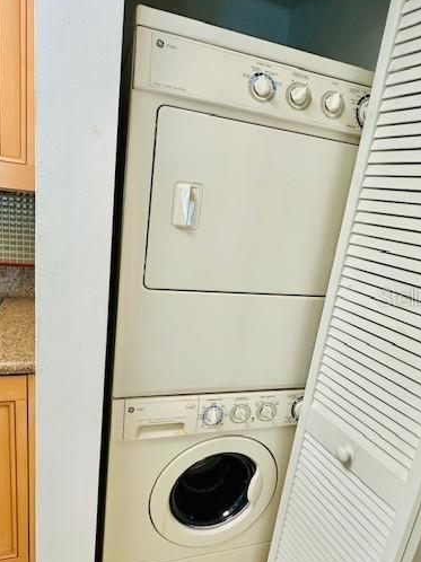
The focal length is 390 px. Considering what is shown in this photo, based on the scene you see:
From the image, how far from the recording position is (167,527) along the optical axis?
1.28 metres

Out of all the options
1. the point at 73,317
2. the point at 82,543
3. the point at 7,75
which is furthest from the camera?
the point at 7,75

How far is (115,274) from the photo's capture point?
112 cm

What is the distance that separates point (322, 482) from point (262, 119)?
108 centimetres

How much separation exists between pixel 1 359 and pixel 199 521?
2.97 feet

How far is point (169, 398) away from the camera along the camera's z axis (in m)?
1.16

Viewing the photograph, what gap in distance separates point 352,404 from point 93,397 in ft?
2.30

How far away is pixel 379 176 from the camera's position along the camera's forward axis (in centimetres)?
103

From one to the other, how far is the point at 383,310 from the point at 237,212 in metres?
0.47

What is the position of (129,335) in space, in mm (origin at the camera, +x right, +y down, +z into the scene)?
(-227, 154, 1077)

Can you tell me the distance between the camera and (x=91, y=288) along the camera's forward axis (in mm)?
885

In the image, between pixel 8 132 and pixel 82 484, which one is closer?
pixel 82 484

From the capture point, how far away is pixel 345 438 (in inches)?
42.4

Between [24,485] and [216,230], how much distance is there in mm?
1104

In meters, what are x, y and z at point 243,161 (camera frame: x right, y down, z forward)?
(0.09, -0.32, 1.07)

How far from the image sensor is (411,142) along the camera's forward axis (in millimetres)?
946

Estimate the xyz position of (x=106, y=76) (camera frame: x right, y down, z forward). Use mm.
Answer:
(-209, -412, 799)

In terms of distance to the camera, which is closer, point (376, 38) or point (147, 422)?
point (147, 422)

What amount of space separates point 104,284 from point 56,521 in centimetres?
67

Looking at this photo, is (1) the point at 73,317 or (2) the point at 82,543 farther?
(2) the point at 82,543

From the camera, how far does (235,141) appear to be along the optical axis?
1051mm

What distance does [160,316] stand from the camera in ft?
3.58

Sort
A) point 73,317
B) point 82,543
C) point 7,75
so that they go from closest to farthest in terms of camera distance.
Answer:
1. point 73,317
2. point 82,543
3. point 7,75
